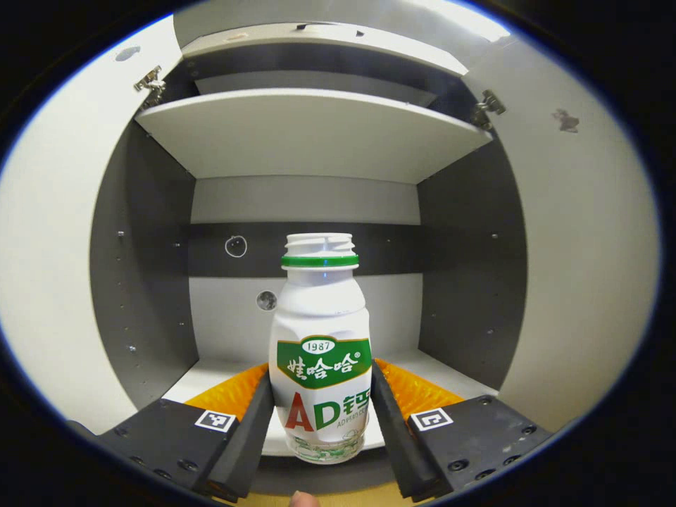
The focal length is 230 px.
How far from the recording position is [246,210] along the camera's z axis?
41.5cm

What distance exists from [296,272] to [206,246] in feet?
1.230

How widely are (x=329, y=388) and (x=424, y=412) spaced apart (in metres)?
0.047

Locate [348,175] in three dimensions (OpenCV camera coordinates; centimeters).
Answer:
(2.4, -18.9, 45.7)

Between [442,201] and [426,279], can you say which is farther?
[426,279]

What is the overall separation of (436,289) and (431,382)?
21.1cm

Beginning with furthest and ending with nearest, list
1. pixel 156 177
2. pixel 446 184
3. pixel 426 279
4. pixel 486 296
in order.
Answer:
pixel 426 279, pixel 446 184, pixel 486 296, pixel 156 177

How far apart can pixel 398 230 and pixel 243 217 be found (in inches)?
12.96

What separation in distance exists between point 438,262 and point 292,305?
403mm

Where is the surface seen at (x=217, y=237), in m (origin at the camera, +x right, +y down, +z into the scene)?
(-0.235, -0.036, 0.397)

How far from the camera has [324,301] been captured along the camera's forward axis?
0.317 feet

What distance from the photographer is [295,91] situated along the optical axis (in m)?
0.195

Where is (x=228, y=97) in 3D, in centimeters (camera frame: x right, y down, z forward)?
(-12.2, -20.9, 17.8)

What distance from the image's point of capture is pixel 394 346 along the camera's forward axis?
1.526 ft

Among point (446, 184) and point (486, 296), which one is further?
point (446, 184)

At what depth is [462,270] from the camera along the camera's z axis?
1.171 feet

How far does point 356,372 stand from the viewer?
0.094 meters

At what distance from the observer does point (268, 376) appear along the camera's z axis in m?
0.112

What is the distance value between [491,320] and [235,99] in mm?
484

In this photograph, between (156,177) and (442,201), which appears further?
(442,201)

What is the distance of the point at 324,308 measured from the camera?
9.5cm

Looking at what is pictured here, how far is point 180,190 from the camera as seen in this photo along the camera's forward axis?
32.6 cm

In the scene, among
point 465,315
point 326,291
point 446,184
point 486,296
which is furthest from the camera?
point 446,184
